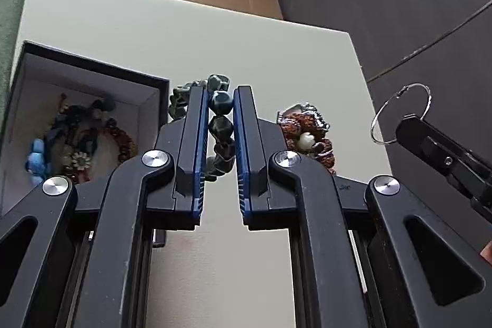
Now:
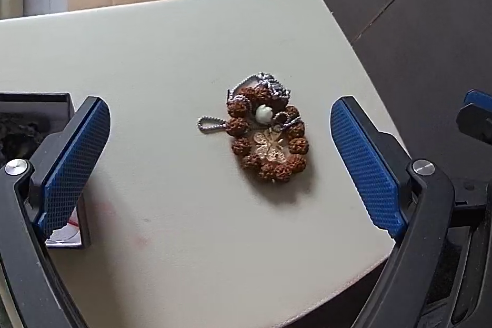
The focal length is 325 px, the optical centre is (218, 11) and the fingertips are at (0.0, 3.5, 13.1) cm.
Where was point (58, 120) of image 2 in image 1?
[128, 104]
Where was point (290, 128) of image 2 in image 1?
[324, 158]
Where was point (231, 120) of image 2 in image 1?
[285, 140]
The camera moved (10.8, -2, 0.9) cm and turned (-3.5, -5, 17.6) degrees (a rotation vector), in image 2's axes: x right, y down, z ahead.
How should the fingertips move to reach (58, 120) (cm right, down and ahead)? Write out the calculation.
Match in image 1: (128, 104)
Lens distortion: too large to triangulate
Depth by eye ≈ 24.5 cm
Right of the camera ≈ -13.8 cm
Down from the camera ≈ 9.4 cm
Offset = (right, down, depth) - fingertips = (-13.8, 9.4, 24.5) - (0.0, 3.5, 13.1) = (-13.8, 5.9, 11.4) cm
Between the fingers? no
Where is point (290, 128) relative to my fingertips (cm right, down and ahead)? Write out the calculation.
Match in image 1: (324, 158)
Lens distortion: too large to triangulate
Depth by eye ≈ 29.4 cm
Right of the camera ≈ 7.0 cm
Down from the camera ≈ 11.3 cm
Offset = (right, down, depth) - fingertips = (7.0, 11.3, 29.4) - (0.0, 3.5, 13.1) = (7.0, 7.8, 16.3) cm
Between the fingers? no
